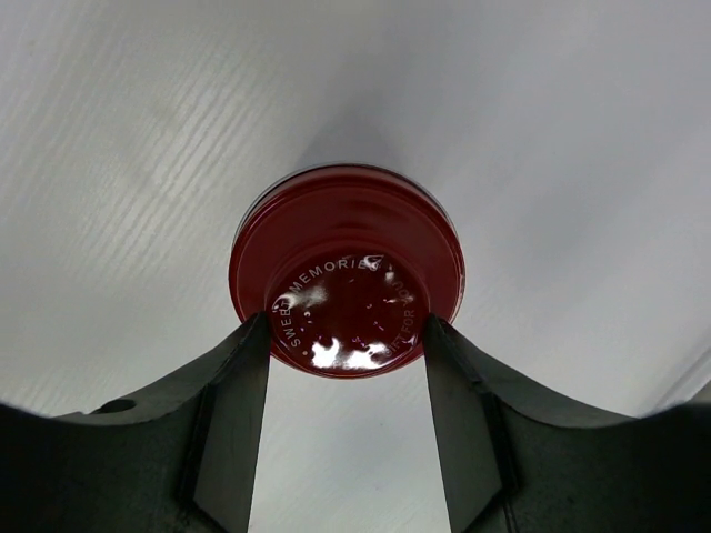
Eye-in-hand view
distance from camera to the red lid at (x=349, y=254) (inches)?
That's 5.1 in.
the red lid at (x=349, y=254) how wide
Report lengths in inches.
3.1 in wide.
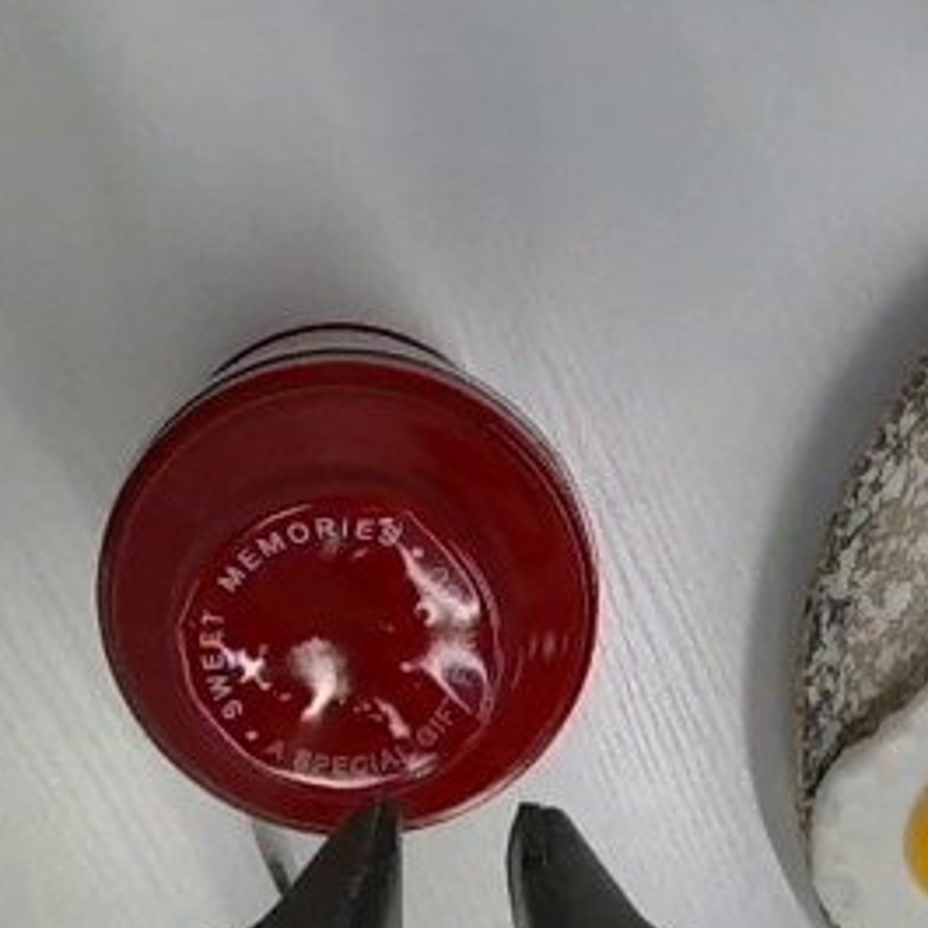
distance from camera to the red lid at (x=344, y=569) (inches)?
That's 8.3 in.
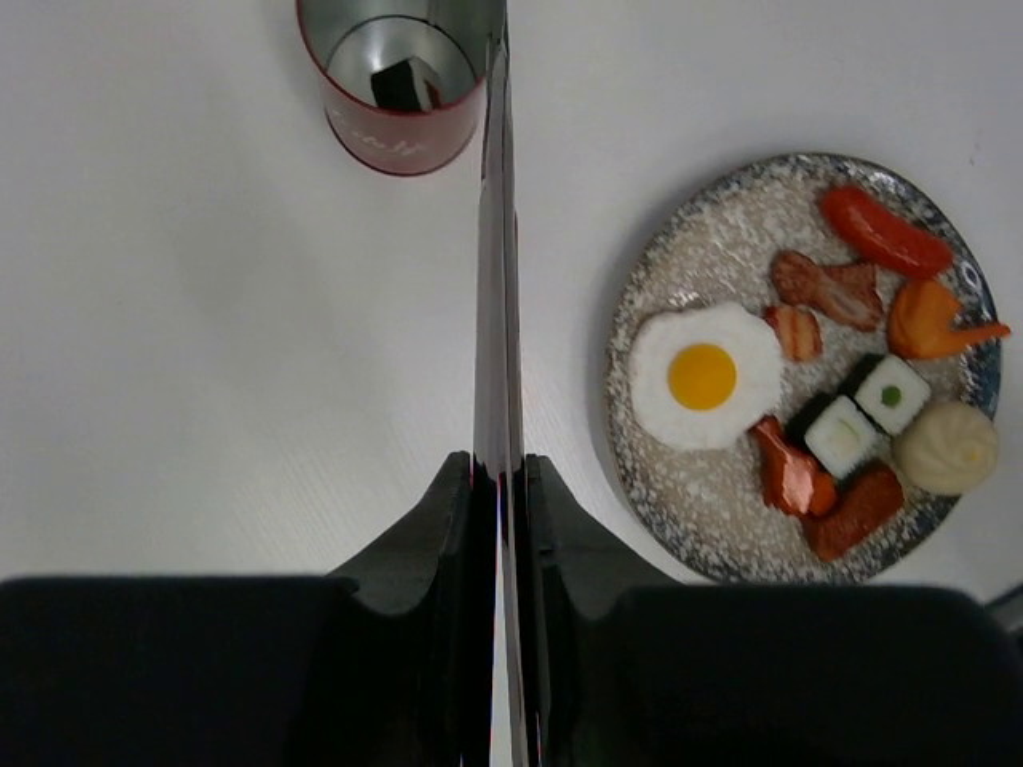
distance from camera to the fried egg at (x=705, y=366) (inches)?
That's 14.2 in.
